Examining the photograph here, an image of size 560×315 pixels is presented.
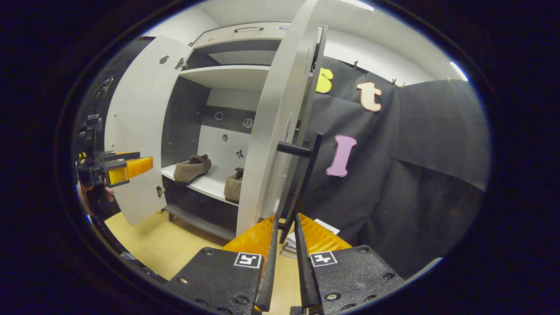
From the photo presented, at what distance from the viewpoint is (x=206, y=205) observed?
58.5cm

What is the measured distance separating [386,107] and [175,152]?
1.282 metres

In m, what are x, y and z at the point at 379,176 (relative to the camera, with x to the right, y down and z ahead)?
(0.709, 0.129, 0.838)

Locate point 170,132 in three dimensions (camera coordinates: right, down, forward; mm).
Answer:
(-460, -132, 433)

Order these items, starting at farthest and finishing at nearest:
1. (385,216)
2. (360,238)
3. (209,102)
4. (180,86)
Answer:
(360,238) > (385,216) > (209,102) > (180,86)

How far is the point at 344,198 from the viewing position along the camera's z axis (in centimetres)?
92.6

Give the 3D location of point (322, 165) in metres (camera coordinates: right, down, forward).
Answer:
(0.268, 0.035, 0.901)

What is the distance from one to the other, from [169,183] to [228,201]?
0.349 m

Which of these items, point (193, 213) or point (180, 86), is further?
point (193, 213)

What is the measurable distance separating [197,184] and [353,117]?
94.5 cm

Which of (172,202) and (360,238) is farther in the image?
(360,238)

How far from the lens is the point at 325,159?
887mm

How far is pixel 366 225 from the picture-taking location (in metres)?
0.914

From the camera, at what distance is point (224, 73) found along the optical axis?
362 mm

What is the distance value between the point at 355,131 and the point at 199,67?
97.7 cm

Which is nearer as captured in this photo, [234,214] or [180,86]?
[180,86]

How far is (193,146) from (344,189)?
100.2 centimetres

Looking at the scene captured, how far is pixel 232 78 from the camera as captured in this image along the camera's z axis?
0.415 metres

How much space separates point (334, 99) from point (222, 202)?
38.06 inches

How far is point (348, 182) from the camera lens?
89.6cm

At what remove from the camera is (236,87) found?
1.825 ft

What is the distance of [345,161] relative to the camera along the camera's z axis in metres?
0.862

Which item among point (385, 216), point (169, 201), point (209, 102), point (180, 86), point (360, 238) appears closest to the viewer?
point (180, 86)
